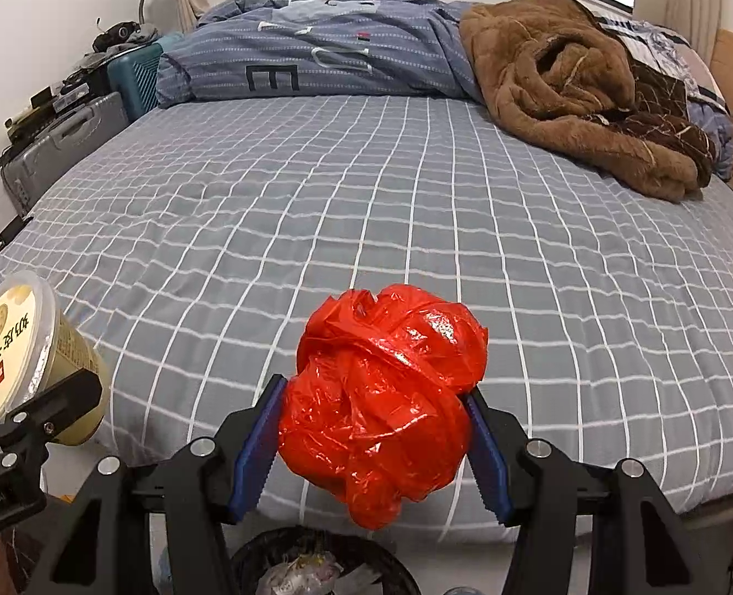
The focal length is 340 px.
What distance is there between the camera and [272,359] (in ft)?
0.828

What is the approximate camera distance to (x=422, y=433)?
0.086 metres

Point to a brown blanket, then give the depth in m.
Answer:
[574,88], 0.528 m

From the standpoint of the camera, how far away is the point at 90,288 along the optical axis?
12.12 inches

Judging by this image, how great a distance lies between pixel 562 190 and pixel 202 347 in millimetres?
523

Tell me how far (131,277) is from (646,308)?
1.908 feet

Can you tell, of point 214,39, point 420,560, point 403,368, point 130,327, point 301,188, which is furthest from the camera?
point 214,39

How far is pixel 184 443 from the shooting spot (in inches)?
8.47

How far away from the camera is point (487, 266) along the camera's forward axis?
0.326 meters

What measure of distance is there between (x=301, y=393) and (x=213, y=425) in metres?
0.167

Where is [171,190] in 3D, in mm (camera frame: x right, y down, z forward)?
(-302, -166, 446)

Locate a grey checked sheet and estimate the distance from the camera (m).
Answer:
[366, 214], 0.384 m

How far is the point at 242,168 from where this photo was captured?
0.480 meters

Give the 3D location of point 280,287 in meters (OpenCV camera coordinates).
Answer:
(-0.080, -0.010, 0.310)

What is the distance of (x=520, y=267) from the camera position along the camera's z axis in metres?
0.325

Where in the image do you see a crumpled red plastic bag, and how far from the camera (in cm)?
(382, 402), 8.9 cm

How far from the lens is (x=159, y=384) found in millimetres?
238

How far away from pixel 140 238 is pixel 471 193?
1.453 ft

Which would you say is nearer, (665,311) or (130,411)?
(130,411)

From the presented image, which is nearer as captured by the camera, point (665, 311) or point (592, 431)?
point (592, 431)

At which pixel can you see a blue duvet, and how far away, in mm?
(321, 50), 697 mm
